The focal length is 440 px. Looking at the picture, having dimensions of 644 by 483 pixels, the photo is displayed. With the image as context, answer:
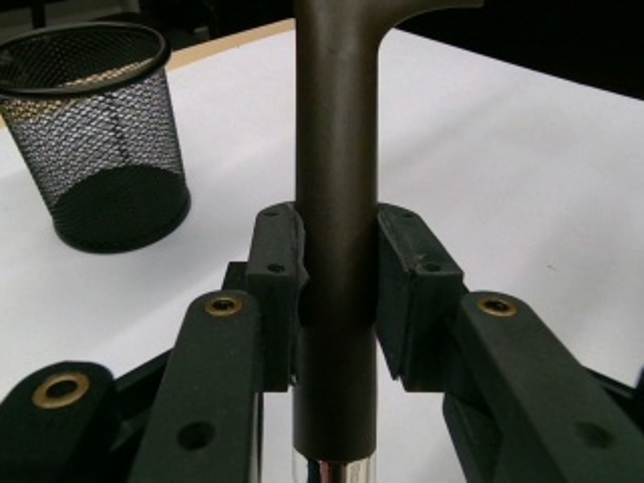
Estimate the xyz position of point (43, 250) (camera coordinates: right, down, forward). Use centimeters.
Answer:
(-16.0, 0.5, 24.4)

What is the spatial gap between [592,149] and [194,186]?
0.310 metres

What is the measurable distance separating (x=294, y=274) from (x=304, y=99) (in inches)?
1.39

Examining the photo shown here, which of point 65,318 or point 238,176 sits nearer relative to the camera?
point 65,318

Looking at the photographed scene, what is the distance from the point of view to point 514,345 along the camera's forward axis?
6.4 cm

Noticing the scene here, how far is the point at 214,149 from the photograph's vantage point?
329 mm

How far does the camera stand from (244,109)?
14.81 inches

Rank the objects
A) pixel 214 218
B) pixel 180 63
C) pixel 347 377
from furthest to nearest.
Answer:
pixel 180 63, pixel 214 218, pixel 347 377

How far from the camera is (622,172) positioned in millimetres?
332

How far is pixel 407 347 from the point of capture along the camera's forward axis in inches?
3.09

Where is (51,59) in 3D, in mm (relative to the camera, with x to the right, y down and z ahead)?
(-147, -99, 230)

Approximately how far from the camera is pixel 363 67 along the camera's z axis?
0.281ft

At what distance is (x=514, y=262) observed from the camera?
0.257 meters

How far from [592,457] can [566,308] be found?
21.1cm

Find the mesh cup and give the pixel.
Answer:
(85, 135)

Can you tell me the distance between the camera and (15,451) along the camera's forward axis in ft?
0.155

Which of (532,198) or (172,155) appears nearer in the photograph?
(172,155)

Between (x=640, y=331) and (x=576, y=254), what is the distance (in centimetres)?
5.5
